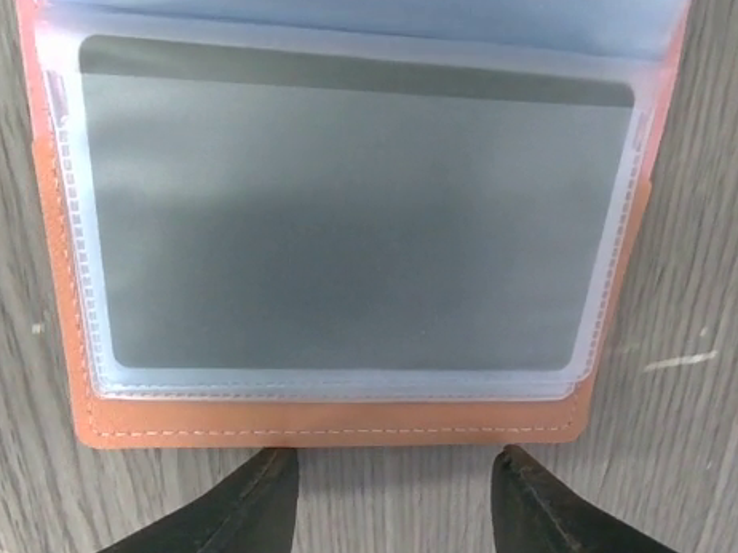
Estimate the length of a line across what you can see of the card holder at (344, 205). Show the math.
Real size ≈ 10.3 cm
Opposite edges: (45, 213), (627, 258)
Size in pixels = √((627 - 45)² + (258 - 213)²) = 584 px
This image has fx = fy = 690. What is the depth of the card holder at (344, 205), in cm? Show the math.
Depth = focal length × real size / size in pixels = 690 × 10.3 / 584 = 12.2 cm
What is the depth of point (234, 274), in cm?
11.9
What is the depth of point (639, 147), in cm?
11.9
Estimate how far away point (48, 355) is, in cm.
13.1
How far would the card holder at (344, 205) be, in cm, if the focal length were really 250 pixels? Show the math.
Depth = focal length × real size / size in pixels = 250 × 10.3 / 584 = 4.4 cm
